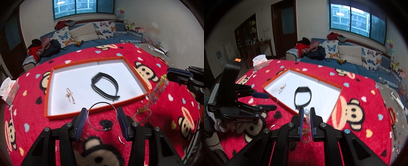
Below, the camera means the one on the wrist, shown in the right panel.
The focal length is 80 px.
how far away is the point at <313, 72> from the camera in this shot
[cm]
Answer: Estimated at 44.1 centimetres.
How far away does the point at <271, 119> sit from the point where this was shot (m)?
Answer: I'd say 0.236 metres.
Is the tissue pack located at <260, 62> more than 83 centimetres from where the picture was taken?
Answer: No.
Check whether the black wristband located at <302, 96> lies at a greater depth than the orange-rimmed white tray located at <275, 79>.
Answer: No.
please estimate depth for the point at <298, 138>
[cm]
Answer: Estimated at 6.5 centimetres.
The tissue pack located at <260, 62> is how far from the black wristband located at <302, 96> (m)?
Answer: That's roughly 0.437 metres.
